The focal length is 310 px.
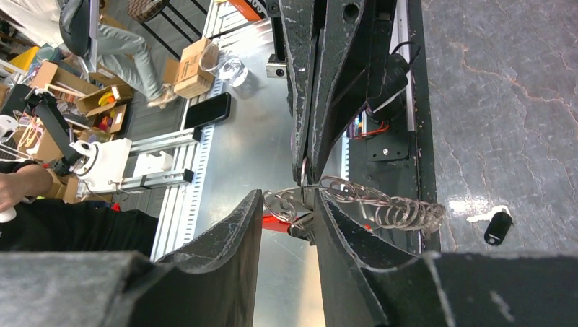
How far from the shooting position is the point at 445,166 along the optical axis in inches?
18.82

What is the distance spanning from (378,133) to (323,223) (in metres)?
0.463

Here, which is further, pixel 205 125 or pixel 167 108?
pixel 167 108

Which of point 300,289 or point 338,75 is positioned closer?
point 338,75

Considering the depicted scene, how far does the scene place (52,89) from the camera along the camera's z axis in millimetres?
2625

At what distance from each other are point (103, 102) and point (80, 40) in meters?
2.493

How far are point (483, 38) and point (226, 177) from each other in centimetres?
55.7

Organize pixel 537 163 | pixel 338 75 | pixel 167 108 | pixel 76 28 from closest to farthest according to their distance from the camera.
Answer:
pixel 338 75 < pixel 537 163 < pixel 76 28 < pixel 167 108

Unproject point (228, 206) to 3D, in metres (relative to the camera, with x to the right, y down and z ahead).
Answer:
(-0.129, 0.090, 0.663)

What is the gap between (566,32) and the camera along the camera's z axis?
456 millimetres

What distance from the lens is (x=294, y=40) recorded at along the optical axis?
0.150 meters

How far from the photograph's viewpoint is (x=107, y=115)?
8.606 feet

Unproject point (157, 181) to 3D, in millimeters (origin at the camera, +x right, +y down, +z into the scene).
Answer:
(-328, 45, 779)

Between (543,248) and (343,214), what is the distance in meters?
0.418

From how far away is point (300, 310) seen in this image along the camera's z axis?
51.0 centimetres

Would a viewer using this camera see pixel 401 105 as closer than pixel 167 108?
Yes

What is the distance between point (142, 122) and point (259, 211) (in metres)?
2.592

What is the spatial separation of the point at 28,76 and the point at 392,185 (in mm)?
3395

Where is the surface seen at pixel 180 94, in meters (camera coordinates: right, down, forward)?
(-0.294, -0.187, 0.844)

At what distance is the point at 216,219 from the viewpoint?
0.667 meters

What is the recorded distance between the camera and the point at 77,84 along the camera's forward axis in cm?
270.5

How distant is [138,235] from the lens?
101.9 cm

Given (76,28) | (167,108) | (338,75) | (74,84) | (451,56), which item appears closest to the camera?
(338,75)
